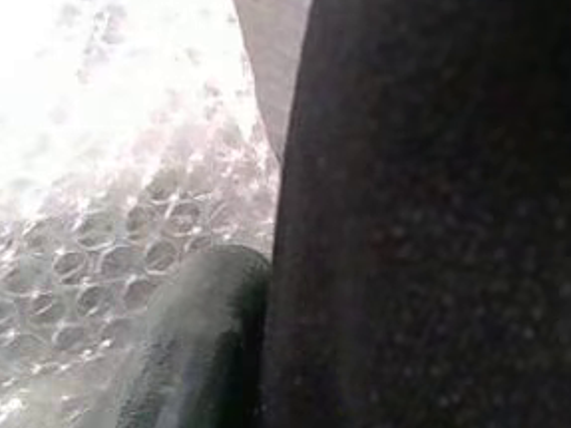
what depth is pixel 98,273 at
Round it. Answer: ~18 centimeters.
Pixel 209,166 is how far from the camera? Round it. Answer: ~19 centimeters.
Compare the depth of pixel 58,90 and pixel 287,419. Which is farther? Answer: Pixel 58,90.
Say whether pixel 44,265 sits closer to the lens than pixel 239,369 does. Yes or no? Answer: No.
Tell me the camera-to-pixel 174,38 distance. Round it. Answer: ~18 centimeters.
